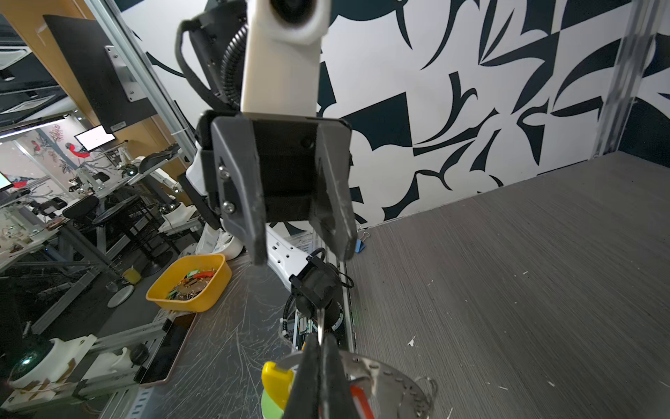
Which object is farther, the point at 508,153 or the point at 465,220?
the point at 508,153

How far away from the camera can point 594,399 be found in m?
0.292

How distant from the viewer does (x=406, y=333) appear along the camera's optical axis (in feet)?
1.399

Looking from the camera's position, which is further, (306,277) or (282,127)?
(306,277)

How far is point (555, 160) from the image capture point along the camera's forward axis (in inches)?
25.67

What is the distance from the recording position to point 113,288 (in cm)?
248.4

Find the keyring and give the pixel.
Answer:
(276,379)

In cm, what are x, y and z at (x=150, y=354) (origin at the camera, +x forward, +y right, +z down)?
(59.7, -42.8, 33.9)

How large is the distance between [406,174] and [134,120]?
0.748 m

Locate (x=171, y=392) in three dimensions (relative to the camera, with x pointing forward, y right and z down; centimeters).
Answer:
(49.9, -31.4, 36.0)

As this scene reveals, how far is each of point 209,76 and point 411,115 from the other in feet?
1.731

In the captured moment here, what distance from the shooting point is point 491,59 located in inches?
20.87

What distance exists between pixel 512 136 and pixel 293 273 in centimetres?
65.8

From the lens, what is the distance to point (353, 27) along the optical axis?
0.496 metres

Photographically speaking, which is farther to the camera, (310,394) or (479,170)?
(479,170)

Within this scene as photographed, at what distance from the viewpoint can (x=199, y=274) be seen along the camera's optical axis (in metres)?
0.762

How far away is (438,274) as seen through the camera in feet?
1.614

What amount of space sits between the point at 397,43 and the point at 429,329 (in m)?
0.550
